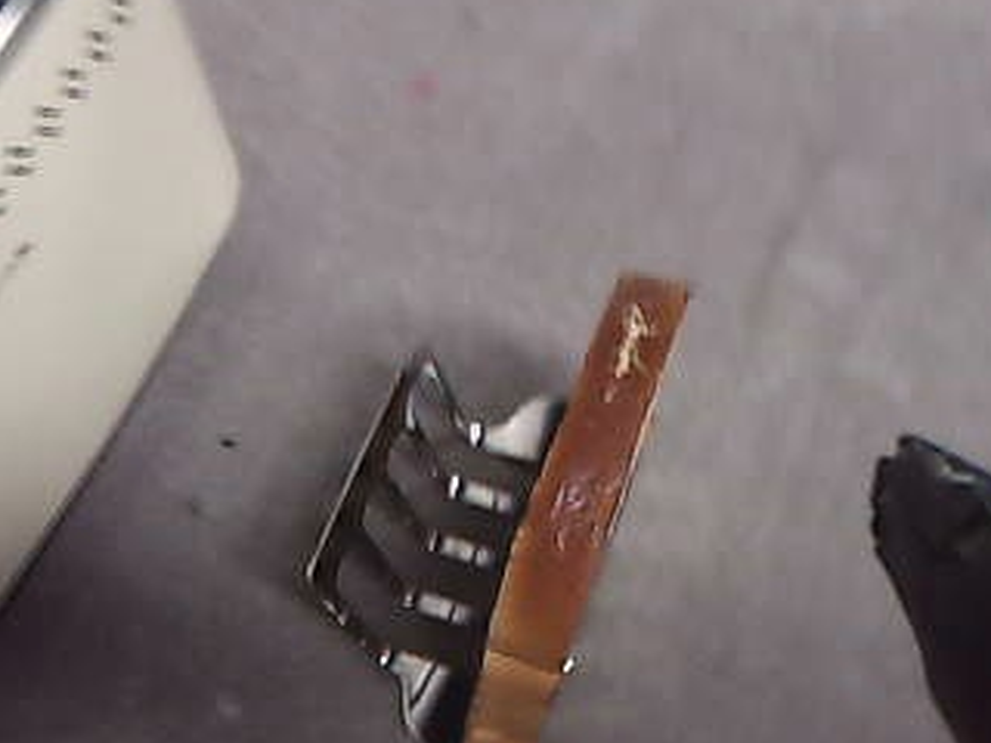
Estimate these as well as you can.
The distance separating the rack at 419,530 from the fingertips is 30 centimetres.
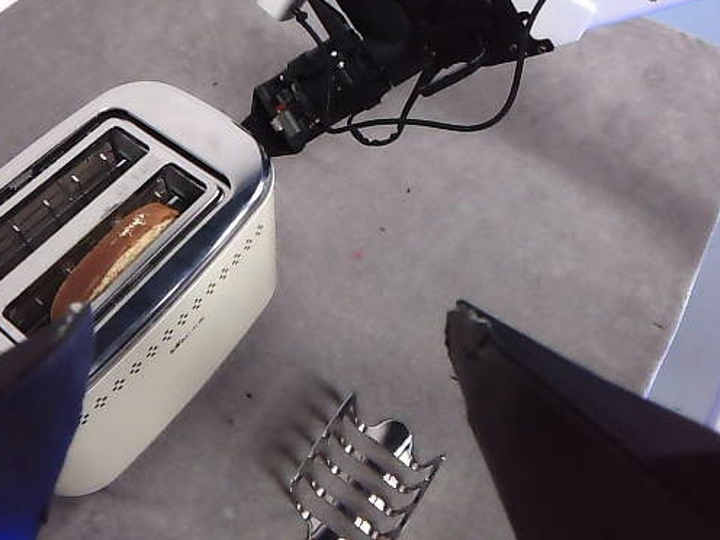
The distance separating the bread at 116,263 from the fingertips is 28 centimetres.
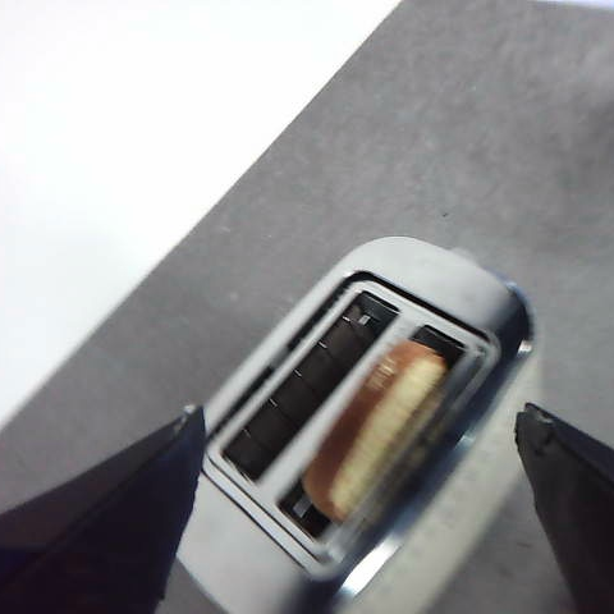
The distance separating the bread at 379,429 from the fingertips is 18 centimetres.
